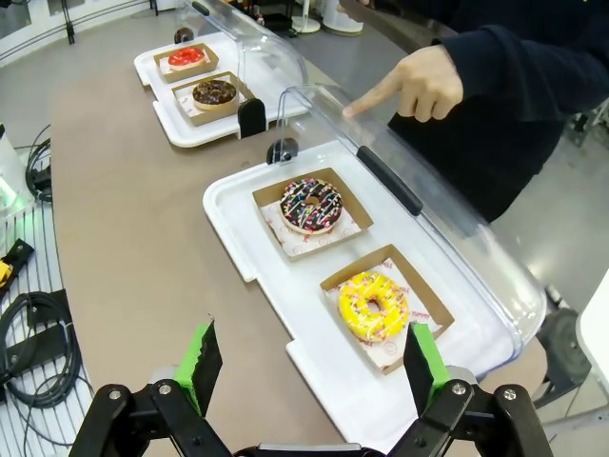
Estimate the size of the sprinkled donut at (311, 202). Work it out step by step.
Real span ≈ 9.1 cm
Opposite edges: (280, 206), (342, 206)
Span in pixels = 342 - 280 = 62 px
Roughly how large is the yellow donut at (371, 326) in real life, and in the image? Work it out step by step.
Real span ≈ 9.1 cm
Opposite edges: (357, 274), (388, 336)
Span in pixels = √((388 - 357)² + (336 - 274)²) = 69 px
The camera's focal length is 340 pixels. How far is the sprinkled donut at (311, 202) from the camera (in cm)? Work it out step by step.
Depth = focal length · real span / span in pixels = 340 · 9.1 / 62 = 49.9 cm
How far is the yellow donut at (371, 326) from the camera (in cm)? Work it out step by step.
Depth = focal length · real span / span in pixels = 340 · 9.1 / 69 = 44.8 cm
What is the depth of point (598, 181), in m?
2.209
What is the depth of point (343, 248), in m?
0.507
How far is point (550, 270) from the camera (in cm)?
167.1
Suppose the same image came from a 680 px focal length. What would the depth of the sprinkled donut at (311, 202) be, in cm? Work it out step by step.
Depth = focal length · real span / span in pixels = 680 · 9.1 / 62 = 99.8 cm
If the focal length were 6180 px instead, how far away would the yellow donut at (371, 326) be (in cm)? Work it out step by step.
Depth = focal length · real span / span in pixels = 6180 · 9.1 / 69 = 815.0 cm
